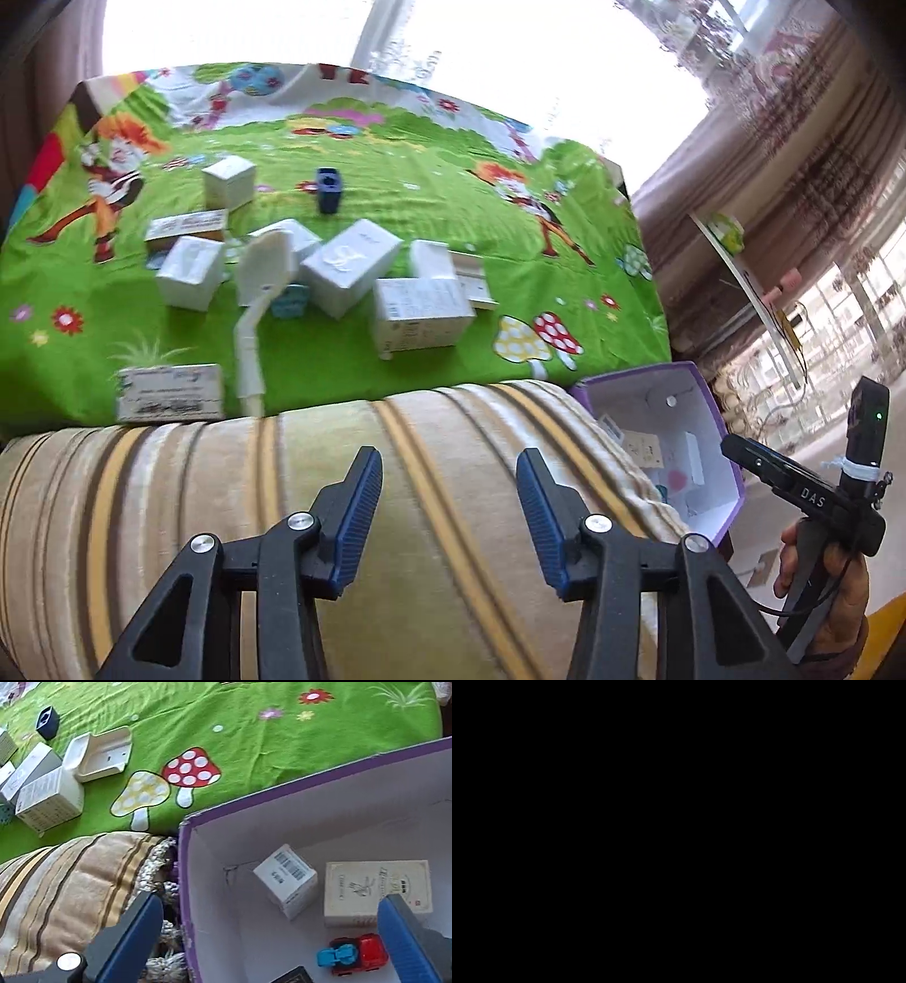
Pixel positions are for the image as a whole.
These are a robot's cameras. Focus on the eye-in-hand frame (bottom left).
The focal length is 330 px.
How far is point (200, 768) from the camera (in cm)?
30.5
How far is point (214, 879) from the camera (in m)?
0.299
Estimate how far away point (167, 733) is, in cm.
34.2
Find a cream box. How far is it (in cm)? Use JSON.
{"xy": [372, 891], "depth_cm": 26.7}
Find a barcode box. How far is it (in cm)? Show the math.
Location: (284, 881)
Edge pixels: (272, 894), (308, 865)
Size in the image = sqrt((308 - 272)^2 + (894 - 865)^2) = 46 px
Physical size: about 3.8 cm
Depth = focal length * physical size / size in the image = 330 * 3.8 / 46 = 27.3 cm
